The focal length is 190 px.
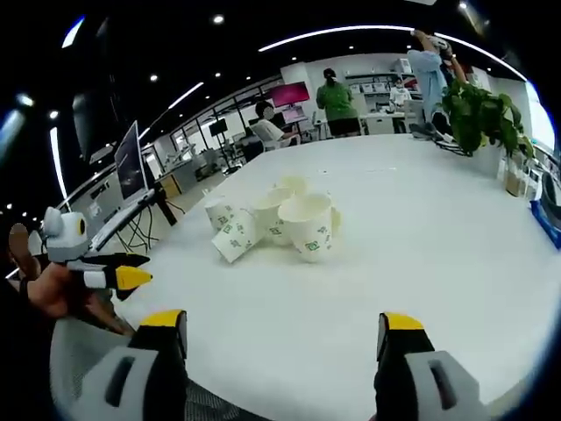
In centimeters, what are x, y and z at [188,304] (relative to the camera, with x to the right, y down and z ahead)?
(-15.6, 13.4, 26.2)

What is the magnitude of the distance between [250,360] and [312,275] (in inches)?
5.63

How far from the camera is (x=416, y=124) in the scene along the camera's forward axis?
0.665m

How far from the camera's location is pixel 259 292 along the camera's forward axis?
0.827ft

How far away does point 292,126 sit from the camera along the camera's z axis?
2.787m

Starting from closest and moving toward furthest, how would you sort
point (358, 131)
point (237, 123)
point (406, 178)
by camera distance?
point (406, 178) → point (358, 131) → point (237, 123)

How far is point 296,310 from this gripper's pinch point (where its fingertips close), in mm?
99

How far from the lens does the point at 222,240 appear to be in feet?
0.996

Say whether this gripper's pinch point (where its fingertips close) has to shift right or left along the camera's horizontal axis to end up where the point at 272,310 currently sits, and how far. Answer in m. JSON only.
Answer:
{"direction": "left", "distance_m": 0.023}

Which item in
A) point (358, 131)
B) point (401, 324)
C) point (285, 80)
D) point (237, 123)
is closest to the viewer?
point (401, 324)

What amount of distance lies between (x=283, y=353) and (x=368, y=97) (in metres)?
5.039

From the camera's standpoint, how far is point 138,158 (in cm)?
41.0

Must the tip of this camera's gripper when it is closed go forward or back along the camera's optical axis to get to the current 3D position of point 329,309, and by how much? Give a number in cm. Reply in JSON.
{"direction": "forward", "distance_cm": 7.2}

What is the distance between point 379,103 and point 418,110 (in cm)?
223.0

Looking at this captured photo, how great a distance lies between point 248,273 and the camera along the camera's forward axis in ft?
0.960

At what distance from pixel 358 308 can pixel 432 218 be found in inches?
8.97

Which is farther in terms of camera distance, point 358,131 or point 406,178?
point 358,131

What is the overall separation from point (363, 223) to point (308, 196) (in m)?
0.121

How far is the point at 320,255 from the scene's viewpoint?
26.4 cm

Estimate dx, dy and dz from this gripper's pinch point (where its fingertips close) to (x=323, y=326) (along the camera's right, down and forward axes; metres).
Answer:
(0.036, 0.059, 0.055)

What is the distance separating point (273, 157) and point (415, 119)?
94.22 inches

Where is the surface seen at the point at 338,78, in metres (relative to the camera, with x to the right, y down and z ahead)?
(1.374, -3.524, 3.223)

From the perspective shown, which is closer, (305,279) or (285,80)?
(305,279)

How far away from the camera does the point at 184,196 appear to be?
12.338 ft

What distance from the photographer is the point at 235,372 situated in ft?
0.511

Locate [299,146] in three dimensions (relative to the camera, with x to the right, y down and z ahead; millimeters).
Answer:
(114, -507, 1099)
